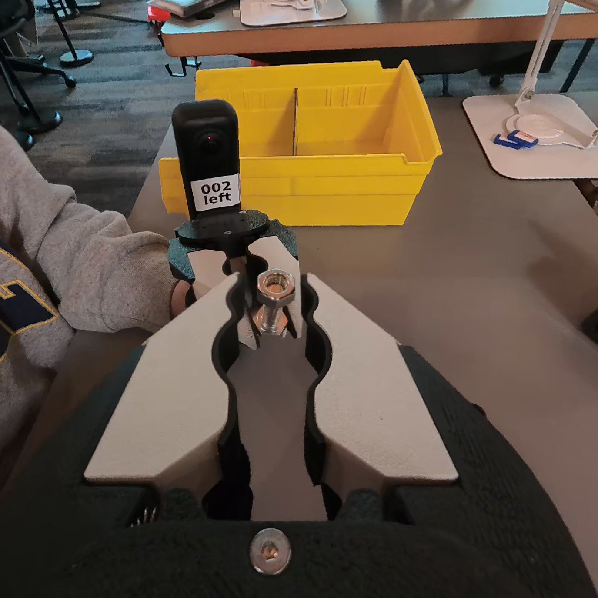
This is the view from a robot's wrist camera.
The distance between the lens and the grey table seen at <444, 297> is 37.5 cm.
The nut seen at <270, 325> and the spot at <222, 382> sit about 9.3 cm from each other.
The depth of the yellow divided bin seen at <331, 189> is 38.6 cm.
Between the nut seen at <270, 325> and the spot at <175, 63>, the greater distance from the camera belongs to the spot at <175, 63>.
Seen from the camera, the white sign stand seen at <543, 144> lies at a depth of 52.6 cm.
